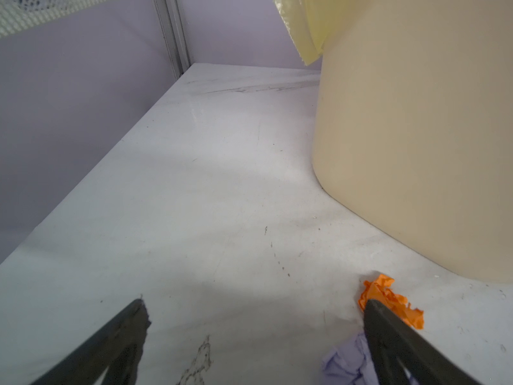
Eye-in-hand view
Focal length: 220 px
- TCP correction for the bin @ (438, 133): Right: 8.7 cm, up: 6.4 cm.
- remaining stroke from fingertips to the bin @ (438, 133): 4.1 cm.
